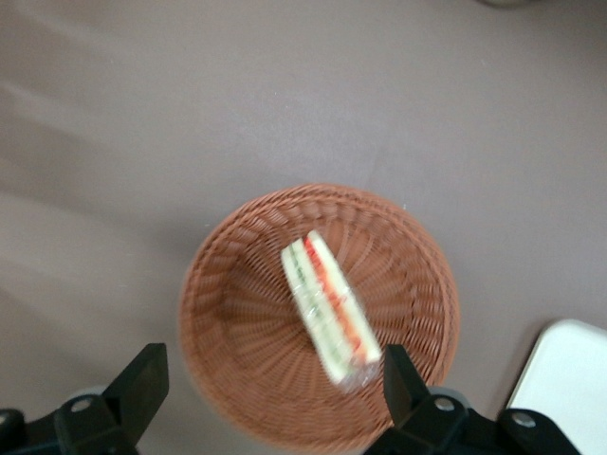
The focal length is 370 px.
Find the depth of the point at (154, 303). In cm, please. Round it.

44

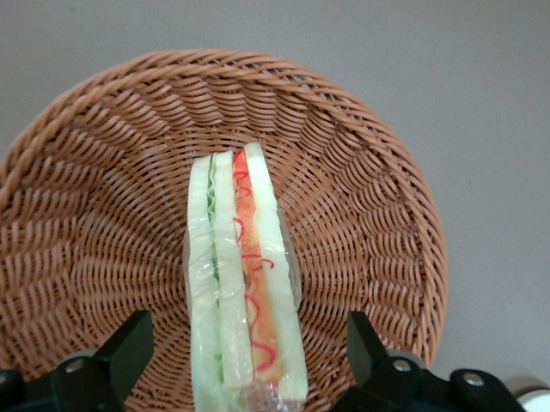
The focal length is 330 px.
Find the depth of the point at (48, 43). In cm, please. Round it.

24

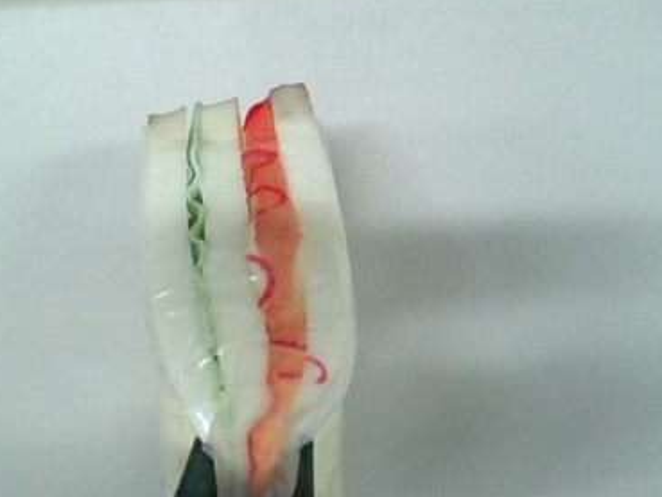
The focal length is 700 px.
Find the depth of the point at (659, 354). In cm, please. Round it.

28

